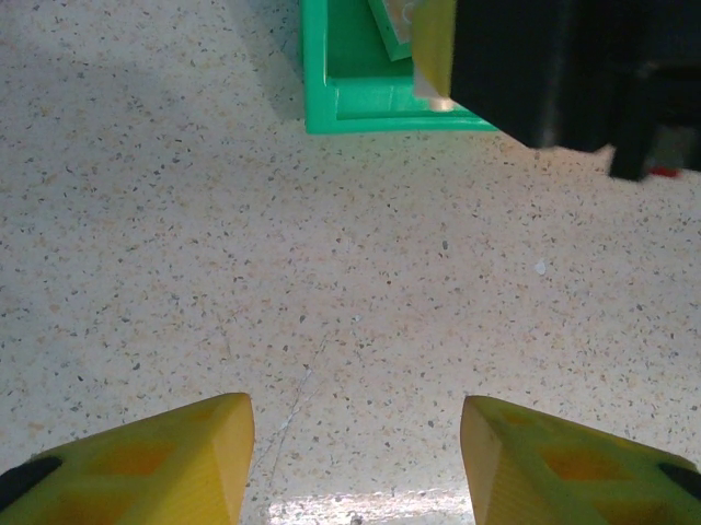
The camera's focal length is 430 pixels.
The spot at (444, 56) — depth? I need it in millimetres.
Approximately 129 millimetres

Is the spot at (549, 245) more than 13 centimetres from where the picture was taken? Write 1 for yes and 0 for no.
1

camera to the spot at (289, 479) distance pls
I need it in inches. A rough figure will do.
Approximately 9 inches

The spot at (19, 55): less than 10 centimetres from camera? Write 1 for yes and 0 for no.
0

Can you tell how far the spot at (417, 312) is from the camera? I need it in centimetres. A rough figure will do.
Approximately 25 centimetres

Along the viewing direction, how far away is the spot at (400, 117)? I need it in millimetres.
Approximately 216 millimetres

